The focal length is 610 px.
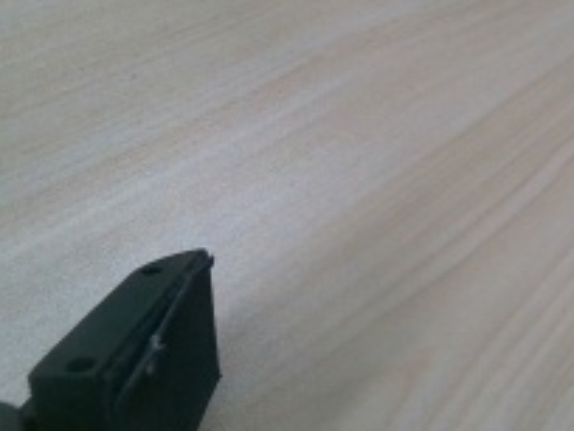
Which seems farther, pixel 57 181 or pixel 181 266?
pixel 57 181

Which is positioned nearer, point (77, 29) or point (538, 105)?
point (77, 29)

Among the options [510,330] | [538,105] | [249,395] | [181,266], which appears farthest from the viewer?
[538,105]

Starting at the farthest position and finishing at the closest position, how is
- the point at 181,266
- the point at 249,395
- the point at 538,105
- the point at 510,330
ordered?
the point at 538,105
the point at 510,330
the point at 249,395
the point at 181,266

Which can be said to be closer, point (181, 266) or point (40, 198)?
point (181, 266)

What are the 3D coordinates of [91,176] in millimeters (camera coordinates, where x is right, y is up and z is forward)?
(-40, 8, 133)

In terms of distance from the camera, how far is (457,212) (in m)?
0.157

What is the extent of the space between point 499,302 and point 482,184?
0.112 ft

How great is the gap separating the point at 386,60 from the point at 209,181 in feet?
0.218

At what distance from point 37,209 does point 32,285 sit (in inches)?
0.62

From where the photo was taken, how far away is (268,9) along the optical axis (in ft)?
0.552

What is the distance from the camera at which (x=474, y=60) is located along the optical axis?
0.184 meters

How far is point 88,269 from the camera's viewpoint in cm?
12.5

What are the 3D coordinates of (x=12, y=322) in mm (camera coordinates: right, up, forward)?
(-49, -20, 117)

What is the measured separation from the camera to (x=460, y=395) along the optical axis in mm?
134

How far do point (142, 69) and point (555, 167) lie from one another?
0.118 meters

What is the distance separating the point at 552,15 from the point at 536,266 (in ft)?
0.333

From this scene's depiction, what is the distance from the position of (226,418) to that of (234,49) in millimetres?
90

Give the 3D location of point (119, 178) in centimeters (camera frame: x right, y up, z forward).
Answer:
(-3.5, 0.7, 13.5)

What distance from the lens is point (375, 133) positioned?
161 mm

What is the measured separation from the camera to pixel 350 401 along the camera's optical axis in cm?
12.7

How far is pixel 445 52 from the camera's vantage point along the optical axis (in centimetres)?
18.2

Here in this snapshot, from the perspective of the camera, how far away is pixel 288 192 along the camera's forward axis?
5.71 inches
